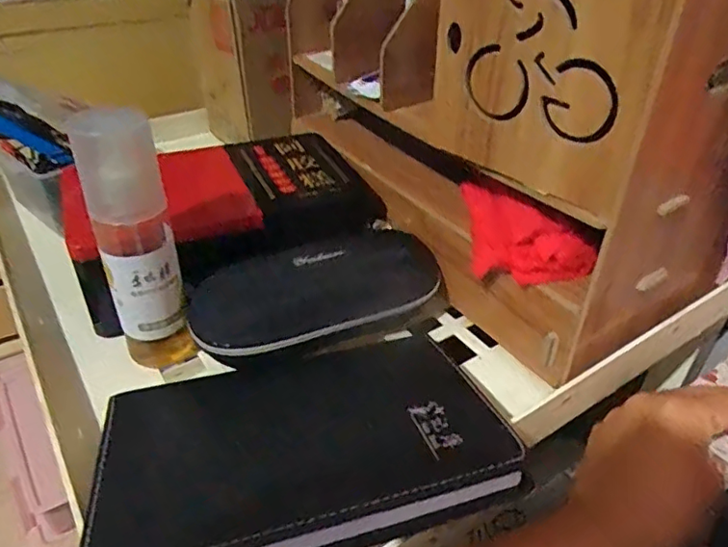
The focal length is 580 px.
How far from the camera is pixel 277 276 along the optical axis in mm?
358

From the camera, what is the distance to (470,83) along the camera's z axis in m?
0.32

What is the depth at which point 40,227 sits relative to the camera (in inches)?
19.55

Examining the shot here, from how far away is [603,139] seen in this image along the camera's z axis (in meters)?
0.27

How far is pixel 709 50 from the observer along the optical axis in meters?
0.25

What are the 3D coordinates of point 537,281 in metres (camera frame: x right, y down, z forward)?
(0.100, 0.005, 0.332)

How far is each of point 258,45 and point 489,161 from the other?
0.950ft

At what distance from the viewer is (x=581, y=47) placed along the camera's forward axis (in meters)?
0.26

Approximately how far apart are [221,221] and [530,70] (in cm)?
20.7

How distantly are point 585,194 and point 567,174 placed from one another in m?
0.01

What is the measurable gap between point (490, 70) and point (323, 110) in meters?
0.24

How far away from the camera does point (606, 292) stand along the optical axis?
1.023ft

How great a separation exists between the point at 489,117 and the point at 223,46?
341 millimetres

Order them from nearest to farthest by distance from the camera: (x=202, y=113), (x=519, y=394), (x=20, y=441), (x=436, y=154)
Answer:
(x=519, y=394)
(x=436, y=154)
(x=202, y=113)
(x=20, y=441)

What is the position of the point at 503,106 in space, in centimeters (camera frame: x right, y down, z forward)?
(7.3, -8.8, 30.5)

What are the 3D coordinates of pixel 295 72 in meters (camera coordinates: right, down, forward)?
(-0.061, -0.177, 0.510)

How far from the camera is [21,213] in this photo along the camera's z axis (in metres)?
0.49

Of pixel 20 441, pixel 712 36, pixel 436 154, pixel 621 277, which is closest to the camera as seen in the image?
pixel 712 36

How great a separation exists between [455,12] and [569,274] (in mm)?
157

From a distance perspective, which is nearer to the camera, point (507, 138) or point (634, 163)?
point (634, 163)

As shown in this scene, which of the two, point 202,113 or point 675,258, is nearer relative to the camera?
point 675,258

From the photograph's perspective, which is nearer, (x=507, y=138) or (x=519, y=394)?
(x=507, y=138)

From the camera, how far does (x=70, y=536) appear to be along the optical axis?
88.2 cm
